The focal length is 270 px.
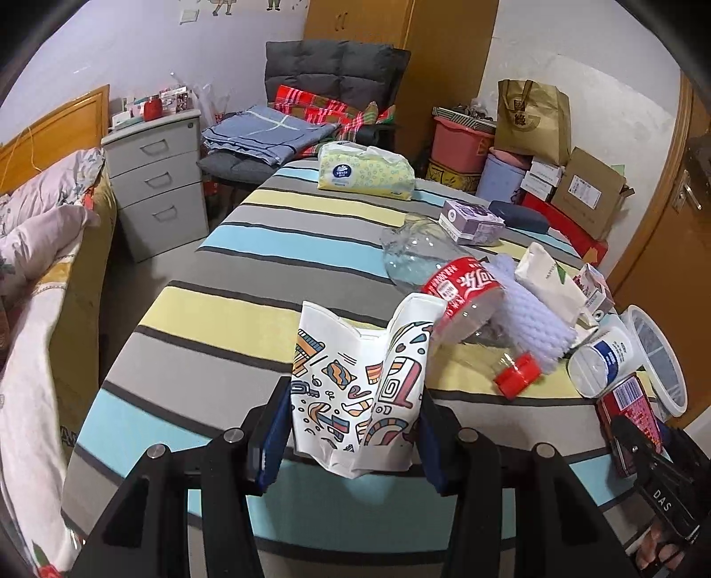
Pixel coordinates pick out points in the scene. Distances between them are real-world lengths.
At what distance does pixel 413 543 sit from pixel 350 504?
0.129 ft

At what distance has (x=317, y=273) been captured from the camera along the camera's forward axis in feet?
0.735

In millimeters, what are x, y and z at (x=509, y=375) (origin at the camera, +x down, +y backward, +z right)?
(37, -141, 93)

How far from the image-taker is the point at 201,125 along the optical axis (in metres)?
0.842

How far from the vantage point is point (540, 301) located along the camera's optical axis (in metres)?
0.163

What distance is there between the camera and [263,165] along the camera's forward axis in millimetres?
546

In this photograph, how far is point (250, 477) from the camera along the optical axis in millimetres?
61

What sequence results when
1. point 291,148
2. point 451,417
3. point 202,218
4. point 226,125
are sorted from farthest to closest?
point 202,218 > point 226,125 > point 291,148 > point 451,417

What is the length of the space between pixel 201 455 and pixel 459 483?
0.248ft

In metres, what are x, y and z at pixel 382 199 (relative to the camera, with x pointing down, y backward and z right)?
(-0.154, -0.354, 0.041)

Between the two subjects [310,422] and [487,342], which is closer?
[310,422]

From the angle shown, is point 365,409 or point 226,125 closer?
point 365,409

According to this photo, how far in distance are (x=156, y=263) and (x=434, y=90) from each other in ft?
4.347

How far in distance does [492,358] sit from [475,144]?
101.7 cm

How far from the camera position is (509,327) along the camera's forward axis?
164 mm

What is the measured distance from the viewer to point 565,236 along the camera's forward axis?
756 mm

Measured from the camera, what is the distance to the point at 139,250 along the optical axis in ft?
2.811

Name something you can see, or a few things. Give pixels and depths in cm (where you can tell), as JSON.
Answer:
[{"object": "purple box", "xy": [471, 220], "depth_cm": 28.0}, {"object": "bed", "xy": [40, 276]}, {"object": "tissue pack", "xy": [365, 171], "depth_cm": 32.9}, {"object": "red cap", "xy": [517, 375], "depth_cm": 13.7}, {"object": "striped table", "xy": [276, 249], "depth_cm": 23.9}]
